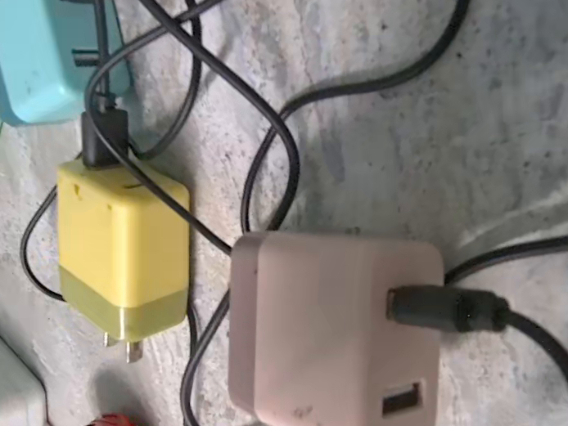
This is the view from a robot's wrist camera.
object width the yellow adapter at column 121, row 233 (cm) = 4.4
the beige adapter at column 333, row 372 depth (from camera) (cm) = 10.9
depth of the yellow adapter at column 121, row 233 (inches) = 6.4
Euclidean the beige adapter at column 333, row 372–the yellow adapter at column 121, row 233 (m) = 0.084
